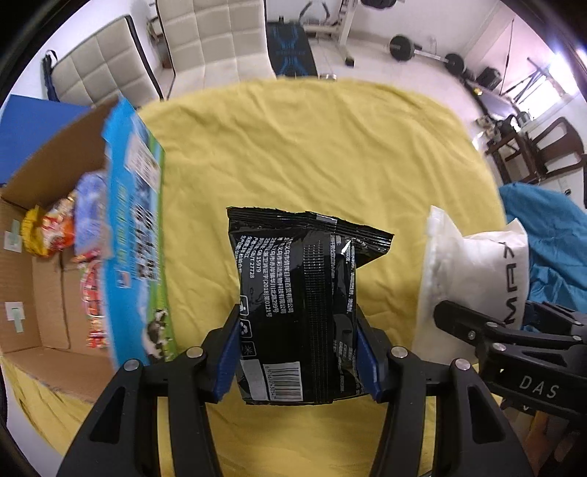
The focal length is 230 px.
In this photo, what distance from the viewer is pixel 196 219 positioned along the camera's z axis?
227mm

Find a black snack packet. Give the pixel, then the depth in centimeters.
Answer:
(297, 294), 9.8 centimeters

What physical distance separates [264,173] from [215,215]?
2.86 inches

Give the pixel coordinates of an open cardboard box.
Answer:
(40,294)

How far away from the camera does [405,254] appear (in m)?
0.237

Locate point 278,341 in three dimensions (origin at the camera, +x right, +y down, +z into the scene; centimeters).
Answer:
(-0.7, 4.3, 9.7)

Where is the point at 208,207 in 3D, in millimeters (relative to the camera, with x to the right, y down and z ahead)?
(-94, -45, 231)

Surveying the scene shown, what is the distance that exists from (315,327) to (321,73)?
1.518m

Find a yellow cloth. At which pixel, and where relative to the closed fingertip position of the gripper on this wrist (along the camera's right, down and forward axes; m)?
(312, 154), offset (0.022, -0.147, 0.123)

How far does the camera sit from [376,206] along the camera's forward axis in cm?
24.6

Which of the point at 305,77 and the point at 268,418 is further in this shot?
the point at 305,77

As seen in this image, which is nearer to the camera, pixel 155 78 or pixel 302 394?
pixel 302 394

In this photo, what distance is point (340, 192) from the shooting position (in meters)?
0.247

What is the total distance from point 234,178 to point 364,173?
0.153 metres

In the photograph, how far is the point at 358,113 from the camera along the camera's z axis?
0.268m

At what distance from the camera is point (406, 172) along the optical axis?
0.837 feet

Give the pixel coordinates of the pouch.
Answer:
(473, 279)

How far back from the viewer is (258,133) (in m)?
0.252

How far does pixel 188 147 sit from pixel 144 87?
0.714 m

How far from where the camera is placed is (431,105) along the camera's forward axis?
0.958ft

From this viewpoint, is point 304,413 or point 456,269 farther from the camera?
point 304,413
